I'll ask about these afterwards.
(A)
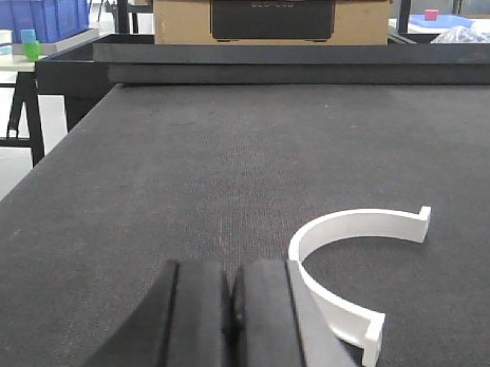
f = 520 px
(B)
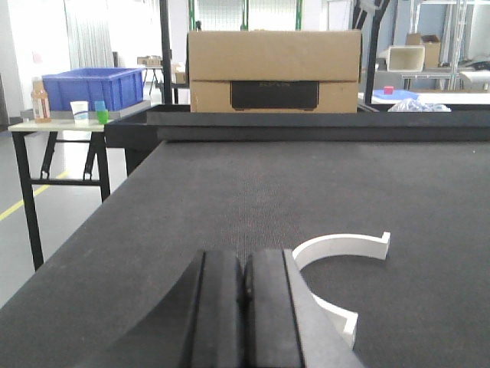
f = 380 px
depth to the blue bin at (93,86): 1580 mm.
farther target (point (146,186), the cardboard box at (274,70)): The cardboard box at (274,70).
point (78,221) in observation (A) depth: 497 mm.
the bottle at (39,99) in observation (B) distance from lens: 1484 mm.
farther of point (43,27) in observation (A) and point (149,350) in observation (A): Point (43,27) in observation (A).
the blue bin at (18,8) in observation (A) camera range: 1497 mm.
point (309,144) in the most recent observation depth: 1009 mm.
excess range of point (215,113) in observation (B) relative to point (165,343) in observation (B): 939 mm.
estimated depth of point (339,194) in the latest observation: 659 mm.
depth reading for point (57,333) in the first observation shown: 351 mm.
